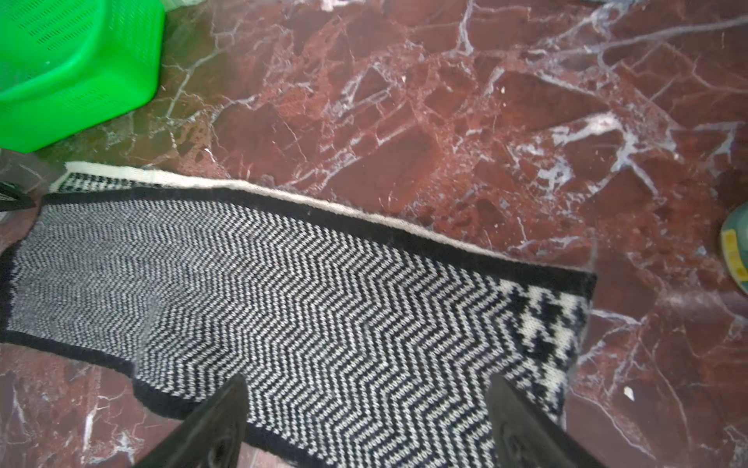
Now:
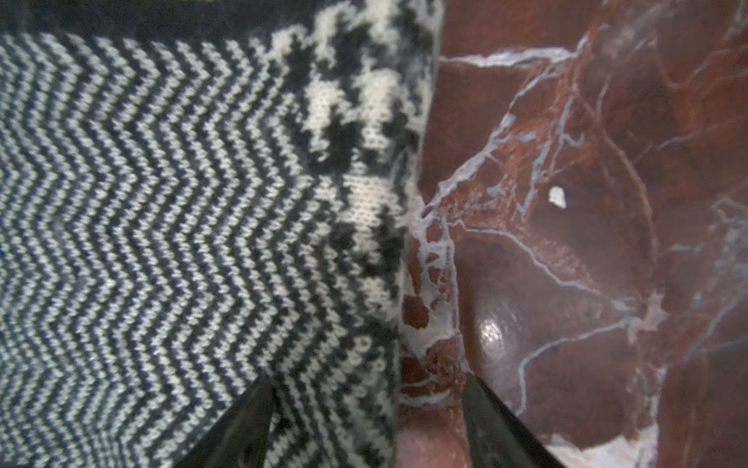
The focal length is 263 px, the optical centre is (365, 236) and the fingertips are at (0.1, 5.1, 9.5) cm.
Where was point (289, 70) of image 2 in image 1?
[510, 301]
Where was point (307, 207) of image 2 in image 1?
[517, 368]
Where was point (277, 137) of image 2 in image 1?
[501, 328]
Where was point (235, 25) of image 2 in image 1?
[480, 267]
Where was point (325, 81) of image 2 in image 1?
[534, 317]
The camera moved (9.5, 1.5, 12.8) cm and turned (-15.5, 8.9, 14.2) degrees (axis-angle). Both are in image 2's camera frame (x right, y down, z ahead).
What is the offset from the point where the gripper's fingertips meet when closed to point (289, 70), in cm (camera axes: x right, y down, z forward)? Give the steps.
Same point in image 1: (510, 301)
Lens distortion: small
With the camera's turn undone = (510, 301) rotated by (15.5, -8.9, -14.2) degrees = (461, 198)
Shift in x = 461 - 289 = 172 px
Pixels from centre = 461 - 365 = 96 px
Depth = (focal length * move right - pixels from centre * move ahead) / shift = (263 * 9.5 - 96 * 12.8) / 172 = (2498.5 - 1228.8) / 172 = 1269.7 / 172 = 7.4 cm
Right of the camera ~ -2.1 cm
Down from the camera ~ -4.3 cm
From the fingertips = (right, down, depth) - fingertips = (-2.1, -4.3, 7.4) - (0.1, 5.1, 9.5) = (-2.2, -9.4, -2.1) cm
If I closed now, would that point be between the fingertips? no
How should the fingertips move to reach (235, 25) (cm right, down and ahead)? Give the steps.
Same point in image 1: (480, 267)
Lens distortion: small
With the camera's turn undone = (480, 267) rotated by (15.5, -8.9, -14.2) degrees = (431, 173)
Shift in x = 431 - 235 = 196 px
Pixels from centre = 431 - 365 = 66 px
Depth = (focal length * move right - pixels from centre * move ahead) / shift = (263 * 9.5 - 66 * 12.8) / 196 = (2498.5 - 844.8) / 196 = 1653.7 / 196 = 8.4 cm
Right of the camera ~ -4.2 cm
Down from the camera ~ -6.2 cm
From the fingertips = (right, down, depth) - fingertips = (-4.2, -6.2, 8.4) - (0.1, 5.1, 9.5) = (-4.3, -11.3, -1.1) cm
If I closed now, would that point be between the fingertips? no
